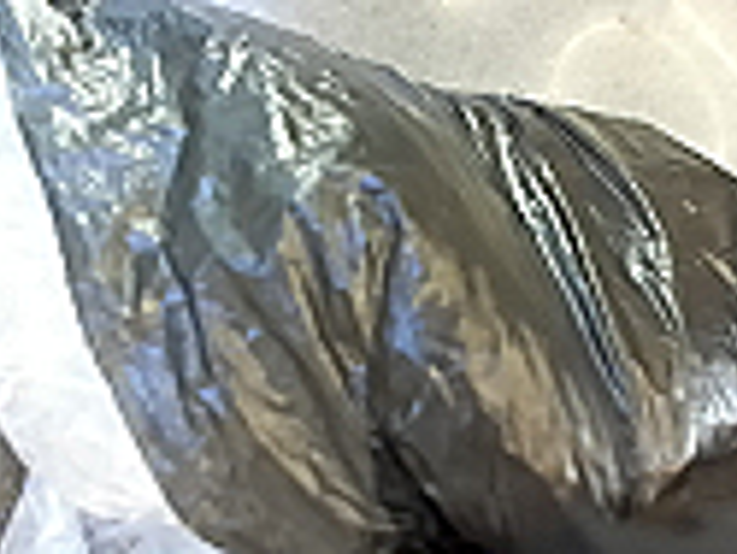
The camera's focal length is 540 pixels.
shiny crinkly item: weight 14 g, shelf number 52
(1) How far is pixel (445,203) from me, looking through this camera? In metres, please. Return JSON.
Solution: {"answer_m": 0.129}
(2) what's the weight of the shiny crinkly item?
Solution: 14 g
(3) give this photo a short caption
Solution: crumpled shiny wrapping on a pale surface
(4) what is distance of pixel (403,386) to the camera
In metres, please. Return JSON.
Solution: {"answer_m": 0.117}
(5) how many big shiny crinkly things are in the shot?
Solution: just one
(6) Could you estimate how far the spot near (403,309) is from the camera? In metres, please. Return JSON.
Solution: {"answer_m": 0.118}
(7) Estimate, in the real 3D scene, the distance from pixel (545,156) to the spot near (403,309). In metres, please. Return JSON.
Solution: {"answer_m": 0.059}
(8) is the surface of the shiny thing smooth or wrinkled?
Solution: wrinkled
